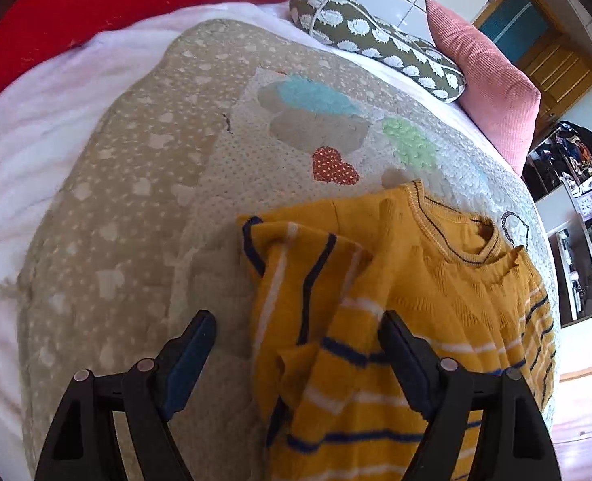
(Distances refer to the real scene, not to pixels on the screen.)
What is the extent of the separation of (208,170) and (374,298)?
4.87 inches

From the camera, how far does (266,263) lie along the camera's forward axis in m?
0.120

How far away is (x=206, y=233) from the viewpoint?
134 mm

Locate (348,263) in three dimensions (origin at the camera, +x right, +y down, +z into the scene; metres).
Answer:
(0.027, 0.012, 0.125)

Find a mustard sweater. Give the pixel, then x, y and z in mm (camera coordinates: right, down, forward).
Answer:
[440,297], at (88, 34, 130)

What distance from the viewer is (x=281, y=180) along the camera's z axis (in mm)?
168

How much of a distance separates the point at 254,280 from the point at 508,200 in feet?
1.549

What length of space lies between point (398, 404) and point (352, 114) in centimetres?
26.0

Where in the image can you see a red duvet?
[77, 10]

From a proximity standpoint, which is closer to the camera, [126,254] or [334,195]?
[126,254]

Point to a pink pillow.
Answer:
(489, 91)

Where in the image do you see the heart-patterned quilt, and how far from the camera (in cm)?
(137, 216), 11.9 cm

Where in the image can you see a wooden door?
(558,67)

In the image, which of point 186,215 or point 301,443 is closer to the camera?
point 301,443

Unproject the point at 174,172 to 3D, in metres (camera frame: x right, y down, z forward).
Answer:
(-0.075, -0.042, 0.138)

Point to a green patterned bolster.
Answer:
(372,34)

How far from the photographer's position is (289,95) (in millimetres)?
215

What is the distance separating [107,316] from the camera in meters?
0.095

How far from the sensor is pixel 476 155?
363 mm

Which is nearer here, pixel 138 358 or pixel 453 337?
pixel 138 358

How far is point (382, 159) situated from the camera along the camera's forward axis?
0.227 m

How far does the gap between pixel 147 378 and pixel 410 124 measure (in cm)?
35.3

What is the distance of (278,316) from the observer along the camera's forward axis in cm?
10.9
